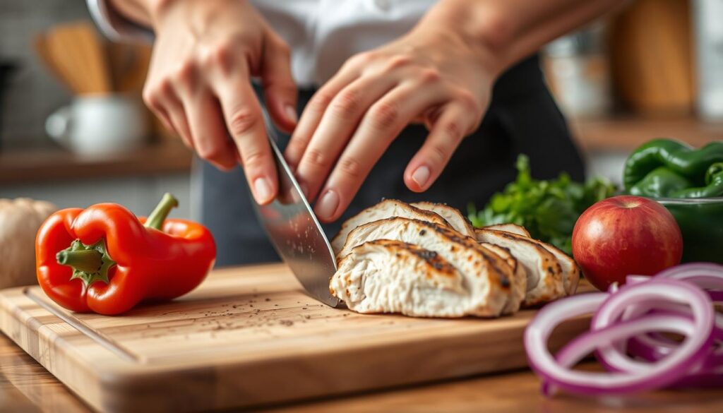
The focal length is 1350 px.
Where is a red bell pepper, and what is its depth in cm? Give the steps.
Location: (119, 258)
Edge pixels: (35, 262), (214, 252)
Size in pixels = √((214 − 35)² + (262 − 252)²) = 179 px
True size ≈ 11.9 cm
Distance from the camera = focal length × true size ÷ size in pixels = 1350 × 11.9 ÷ 179 = 89.7 cm
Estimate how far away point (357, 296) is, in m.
0.833
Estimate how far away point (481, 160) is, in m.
1.197
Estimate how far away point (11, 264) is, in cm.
98.6
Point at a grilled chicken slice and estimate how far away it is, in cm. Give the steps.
Location: (454, 251)
Edge pixels: (366, 224), (509, 289)
Size in pixels = √((509 − 366)² + (289 − 224)²) = 157 px
True size ≈ 9.4 cm
Distance from the camera = focal length × true size ÷ size in pixels = 1350 × 9.4 ÷ 157 = 80.8 cm
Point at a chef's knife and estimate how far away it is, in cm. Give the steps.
Location: (296, 231)
Edge pixels: (262, 108), (327, 304)
Size in pixels = √((327 − 262)² + (304 − 108)²) = 206 px
True size ≈ 14.4 cm
Distance from the camera = focal length × true size ÷ size in pixels = 1350 × 14.4 ÷ 206 = 94.4 cm
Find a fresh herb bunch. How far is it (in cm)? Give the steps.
Location: (543, 205)
Edge pixels: (469, 212), (613, 192)
Size in pixels = √((613 − 469)² + (212 − 192)²) = 145 px
True size ≈ 11.4 cm
Distance from the camera = focal length × true size ÷ size in pixels = 1350 × 11.4 ÷ 145 = 106.1 cm
